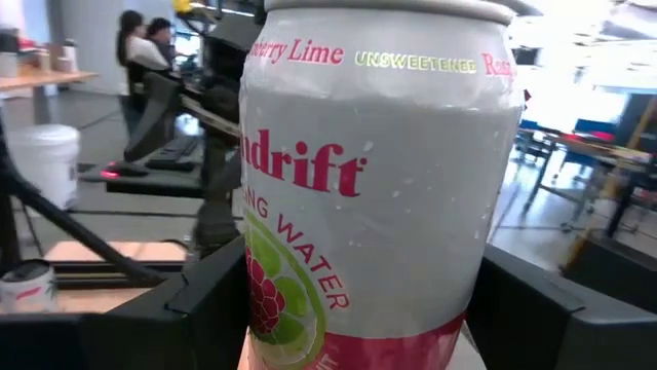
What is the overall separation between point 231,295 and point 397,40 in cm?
6.5

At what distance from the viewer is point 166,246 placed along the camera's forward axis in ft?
2.682

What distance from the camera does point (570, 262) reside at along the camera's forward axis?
2.070m

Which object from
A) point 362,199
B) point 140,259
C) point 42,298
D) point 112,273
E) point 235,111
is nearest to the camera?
point 362,199

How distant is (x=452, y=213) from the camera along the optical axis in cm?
6.5

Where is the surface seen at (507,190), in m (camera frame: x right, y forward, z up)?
(2.420, 4.397, -0.066)

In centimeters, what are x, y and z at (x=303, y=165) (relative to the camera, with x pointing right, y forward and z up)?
(-0.4, 6.3, 0.4)

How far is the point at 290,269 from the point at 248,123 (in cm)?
3.3

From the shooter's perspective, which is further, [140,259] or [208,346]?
[140,259]

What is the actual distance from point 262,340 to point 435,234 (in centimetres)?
5.2

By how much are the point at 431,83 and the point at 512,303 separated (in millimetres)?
52

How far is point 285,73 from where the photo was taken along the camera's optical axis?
0.062 m

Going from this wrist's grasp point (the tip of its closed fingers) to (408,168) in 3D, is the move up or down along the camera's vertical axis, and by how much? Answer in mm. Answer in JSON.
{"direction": "up", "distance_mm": 22}

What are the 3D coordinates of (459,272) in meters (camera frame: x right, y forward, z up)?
(0.029, 0.072, -0.019)

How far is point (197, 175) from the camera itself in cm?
113.3

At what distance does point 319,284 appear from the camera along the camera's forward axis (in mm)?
69

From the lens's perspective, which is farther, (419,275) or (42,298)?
(42,298)

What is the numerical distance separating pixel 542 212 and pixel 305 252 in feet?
15.336

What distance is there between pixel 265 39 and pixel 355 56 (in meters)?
0.023

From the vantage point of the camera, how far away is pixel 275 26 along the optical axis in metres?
0.068

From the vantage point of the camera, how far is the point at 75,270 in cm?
67.7

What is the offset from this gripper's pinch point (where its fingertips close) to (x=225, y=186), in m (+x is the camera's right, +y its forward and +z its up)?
(-0.089, 0.149, 0.018)

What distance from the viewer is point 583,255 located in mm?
2010

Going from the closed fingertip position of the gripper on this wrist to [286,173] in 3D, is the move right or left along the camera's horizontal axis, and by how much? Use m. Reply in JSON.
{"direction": "left", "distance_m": 0.018}

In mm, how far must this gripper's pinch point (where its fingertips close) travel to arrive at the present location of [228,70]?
241

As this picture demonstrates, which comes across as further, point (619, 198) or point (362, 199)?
point (619, 198)

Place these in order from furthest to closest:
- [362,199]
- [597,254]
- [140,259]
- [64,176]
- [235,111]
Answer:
[64,176]
[597,254]
[140,259]
[235,111]
[362,199]
